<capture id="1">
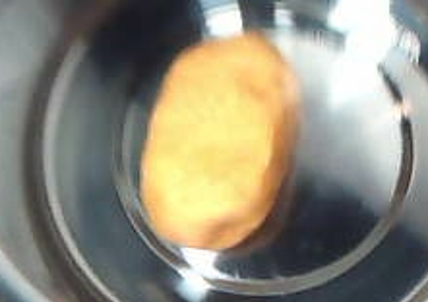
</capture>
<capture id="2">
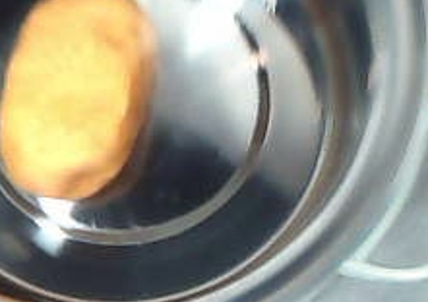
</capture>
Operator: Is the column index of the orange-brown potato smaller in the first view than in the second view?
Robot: No.
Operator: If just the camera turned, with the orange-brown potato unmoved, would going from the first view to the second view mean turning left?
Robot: No.
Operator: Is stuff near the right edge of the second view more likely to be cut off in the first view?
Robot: Yes.
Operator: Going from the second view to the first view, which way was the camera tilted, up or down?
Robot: Up.
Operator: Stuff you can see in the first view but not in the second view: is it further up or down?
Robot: Up.
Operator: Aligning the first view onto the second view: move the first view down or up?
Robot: Up.
